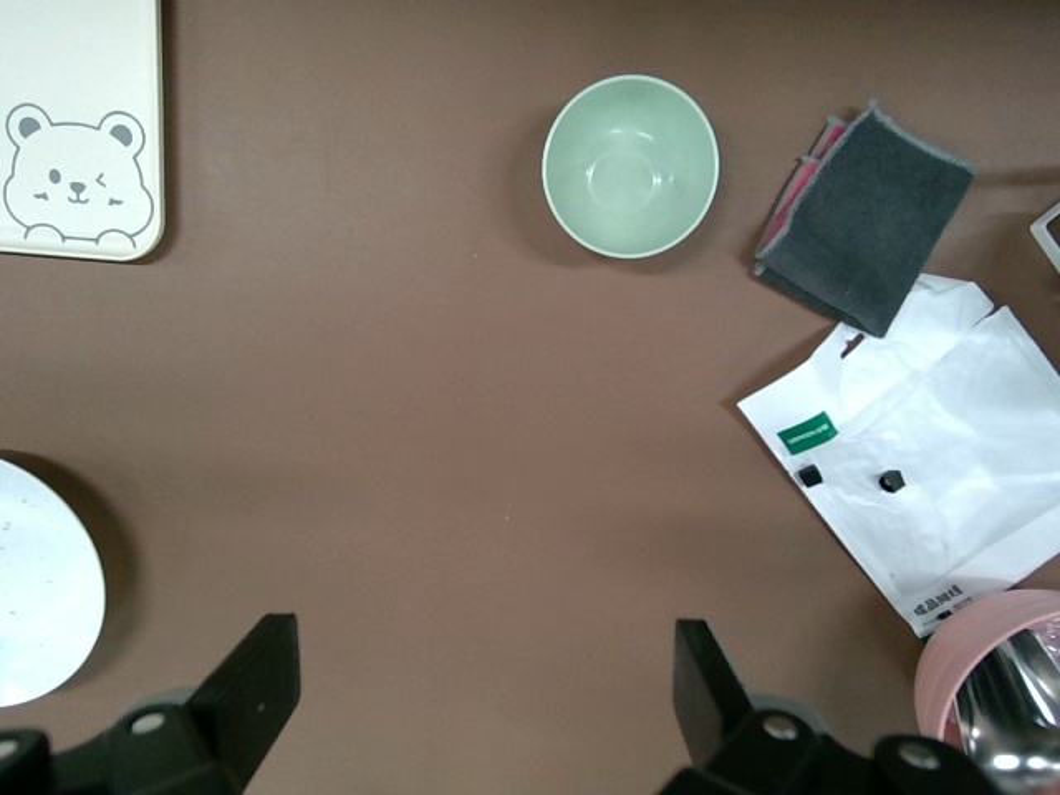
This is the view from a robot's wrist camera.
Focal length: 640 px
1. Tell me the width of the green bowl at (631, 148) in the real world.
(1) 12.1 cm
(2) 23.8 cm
1
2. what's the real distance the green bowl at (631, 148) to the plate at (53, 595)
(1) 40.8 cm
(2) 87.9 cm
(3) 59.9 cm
3
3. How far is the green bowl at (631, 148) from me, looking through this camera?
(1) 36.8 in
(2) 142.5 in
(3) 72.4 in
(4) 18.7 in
4
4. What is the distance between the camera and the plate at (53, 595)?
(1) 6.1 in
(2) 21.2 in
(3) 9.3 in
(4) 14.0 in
2
